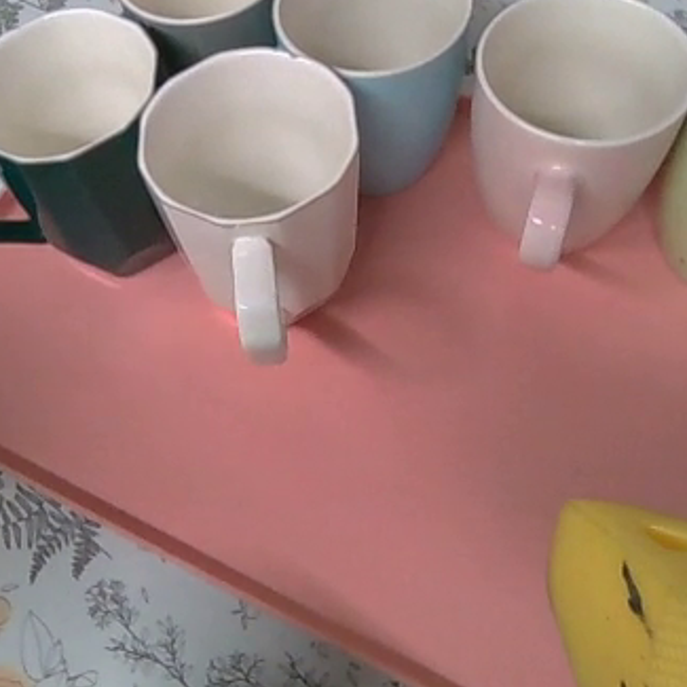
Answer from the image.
Operator: Toward the dark green mug located at (x=60, y=91), does the pink tray located at (x=370, y=485) need to move up or down in the image?
Robot: up
Operator: Would the dark green mug located at (x=60, y=91) need to be nudged right or left to be horizontally centred in the image?
Robot: right
Operator: To end up at the pink tray located at (x=370, y=485), should the glossy white faceted ceramic mug located at (x=248, y=151) be nudged left or right?
Robot: right
